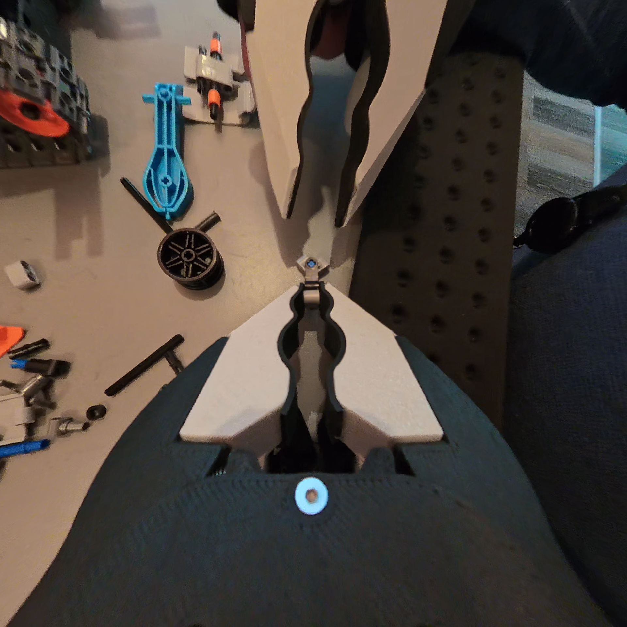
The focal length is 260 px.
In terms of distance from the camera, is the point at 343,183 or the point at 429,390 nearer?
the point at 429,390

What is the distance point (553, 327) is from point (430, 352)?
0.226 feet

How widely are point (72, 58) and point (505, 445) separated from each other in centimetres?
30.6

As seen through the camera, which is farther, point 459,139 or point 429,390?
point 459,139

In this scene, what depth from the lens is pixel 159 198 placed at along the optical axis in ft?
0.521

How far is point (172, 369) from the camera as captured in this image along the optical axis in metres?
0.149

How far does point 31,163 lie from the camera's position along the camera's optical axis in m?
0.157

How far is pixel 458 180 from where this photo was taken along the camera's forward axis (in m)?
0.169

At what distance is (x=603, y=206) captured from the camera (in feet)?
0.468

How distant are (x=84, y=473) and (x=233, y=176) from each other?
18.9cm

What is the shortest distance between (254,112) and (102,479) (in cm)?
21.7

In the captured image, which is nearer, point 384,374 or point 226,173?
point 384,374

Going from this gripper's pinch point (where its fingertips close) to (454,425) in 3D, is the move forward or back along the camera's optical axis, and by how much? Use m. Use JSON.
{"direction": "back", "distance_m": 0.086}

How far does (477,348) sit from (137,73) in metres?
0.281

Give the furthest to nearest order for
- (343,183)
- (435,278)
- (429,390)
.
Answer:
(435,278), (343,183), (429,390)

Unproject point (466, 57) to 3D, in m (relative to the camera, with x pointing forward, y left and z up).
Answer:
(0.186, -0.109, 0.181)

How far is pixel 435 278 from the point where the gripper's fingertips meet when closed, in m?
0.072

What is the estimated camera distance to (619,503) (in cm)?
11.6

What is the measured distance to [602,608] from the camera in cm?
13.2

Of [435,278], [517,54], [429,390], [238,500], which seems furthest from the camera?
[517,54]

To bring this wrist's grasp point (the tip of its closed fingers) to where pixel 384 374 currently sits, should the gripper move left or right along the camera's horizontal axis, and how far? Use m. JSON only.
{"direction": "right", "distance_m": 0.021}

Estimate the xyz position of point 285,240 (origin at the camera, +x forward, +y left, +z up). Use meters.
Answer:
(0.170, 0.018, 0.047)

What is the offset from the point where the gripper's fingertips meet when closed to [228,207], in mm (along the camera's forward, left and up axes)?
(18, 55, 53)

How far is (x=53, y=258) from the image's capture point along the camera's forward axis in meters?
0.152

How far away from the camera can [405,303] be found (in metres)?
0.150

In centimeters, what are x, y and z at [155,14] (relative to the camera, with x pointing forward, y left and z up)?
(18.7, 11.2, 21.2)
